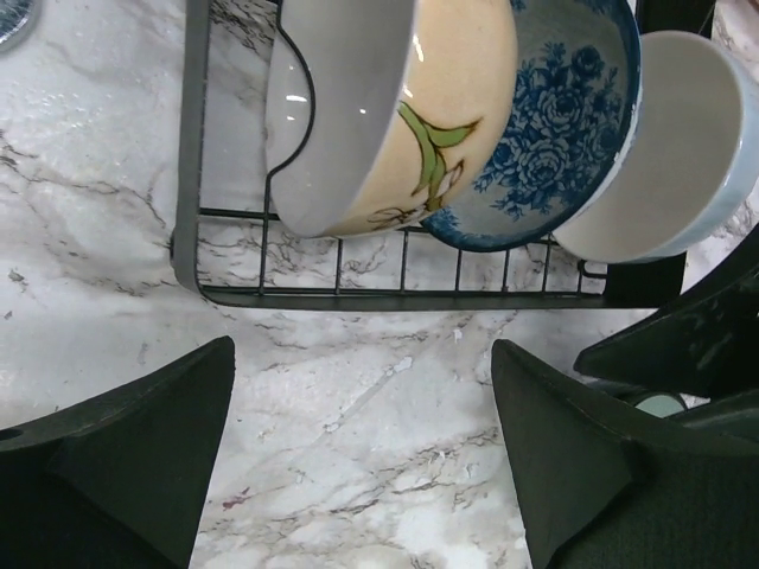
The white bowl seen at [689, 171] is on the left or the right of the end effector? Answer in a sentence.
To bring the tool in line with the white bowl seen at [689, 171], nudge it right.
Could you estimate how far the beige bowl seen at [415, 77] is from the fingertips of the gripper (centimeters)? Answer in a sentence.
The gap from the gripper tips to the beige bowl seen at [415, 77] is around 8.1cm.
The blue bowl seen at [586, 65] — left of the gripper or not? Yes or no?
No.
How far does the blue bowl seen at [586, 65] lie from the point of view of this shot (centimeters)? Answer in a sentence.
In this image, the depth of the blue bowl seen at [586, 65] is roughly 17.9cm.
